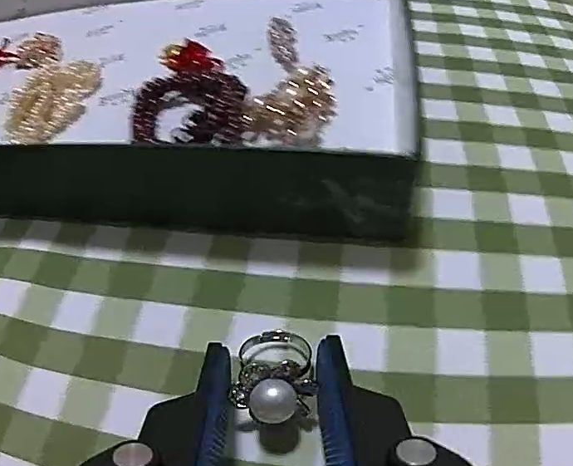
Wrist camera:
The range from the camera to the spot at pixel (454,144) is 19.1 centimeters.
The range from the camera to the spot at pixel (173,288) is 15.3 centimeters.
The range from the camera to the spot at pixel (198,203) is 15.9 centimeters.
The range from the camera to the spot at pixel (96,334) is 14.2 centimeters.
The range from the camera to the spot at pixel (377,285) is 14.9 centimeters.
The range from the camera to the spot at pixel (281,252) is 16.0 centimeters.
